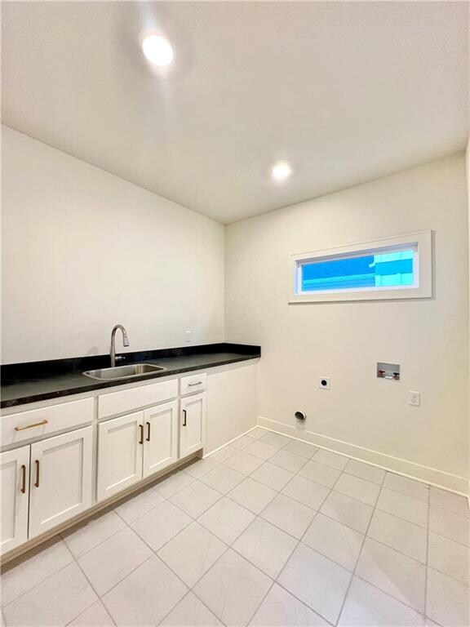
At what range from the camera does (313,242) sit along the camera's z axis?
2.62 meters

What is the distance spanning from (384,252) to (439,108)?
103cm

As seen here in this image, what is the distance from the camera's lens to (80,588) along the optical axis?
3.88 ft

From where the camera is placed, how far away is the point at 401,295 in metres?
2.10

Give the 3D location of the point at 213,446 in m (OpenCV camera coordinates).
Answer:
(-0.21, 1.26, 2.42)

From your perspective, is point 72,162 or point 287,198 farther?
point 287,198

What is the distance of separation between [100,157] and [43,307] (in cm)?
125

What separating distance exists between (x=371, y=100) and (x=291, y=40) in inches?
24.0

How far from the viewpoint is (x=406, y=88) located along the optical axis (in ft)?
4.50

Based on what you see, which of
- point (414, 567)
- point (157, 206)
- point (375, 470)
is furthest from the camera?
point (157, 206)

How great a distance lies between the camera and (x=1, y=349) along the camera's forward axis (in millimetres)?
1661

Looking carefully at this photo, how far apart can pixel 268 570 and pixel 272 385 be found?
5.63 ft

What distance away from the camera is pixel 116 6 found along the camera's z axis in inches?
40.5

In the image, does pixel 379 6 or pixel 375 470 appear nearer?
pixel 379 6

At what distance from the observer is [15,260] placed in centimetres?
172

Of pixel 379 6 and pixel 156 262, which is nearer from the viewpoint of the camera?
pixel 379 6

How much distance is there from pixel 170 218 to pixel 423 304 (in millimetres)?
2502

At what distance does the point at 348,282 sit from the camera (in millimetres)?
2459

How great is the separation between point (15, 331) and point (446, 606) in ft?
9.06

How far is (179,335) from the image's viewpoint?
9.34 feet

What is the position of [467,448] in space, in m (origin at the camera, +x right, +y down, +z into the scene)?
(1.70, 0.99, 1.86)

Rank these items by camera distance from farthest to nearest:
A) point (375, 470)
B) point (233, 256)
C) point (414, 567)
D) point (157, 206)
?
1. point (233, 256)
2. point (157, 206)
3. point (375, 470)
4. point (414, 567)

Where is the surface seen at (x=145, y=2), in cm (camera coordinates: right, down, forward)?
(-35, -123, 100)
